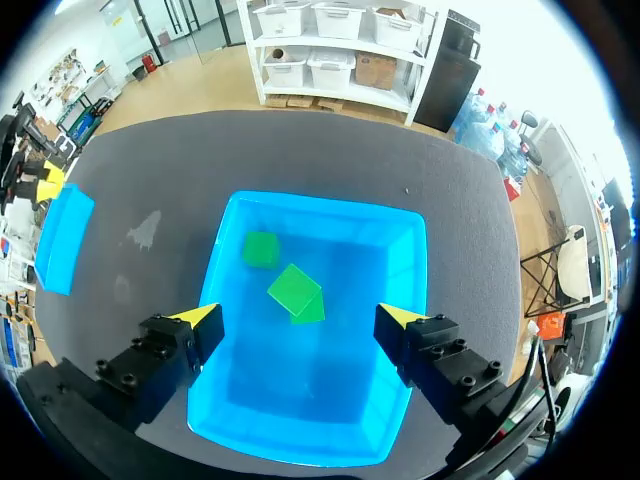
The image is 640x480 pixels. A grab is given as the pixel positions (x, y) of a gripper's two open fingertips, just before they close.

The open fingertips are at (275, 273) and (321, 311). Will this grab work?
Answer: Yes

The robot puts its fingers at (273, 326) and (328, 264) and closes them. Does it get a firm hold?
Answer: Yes

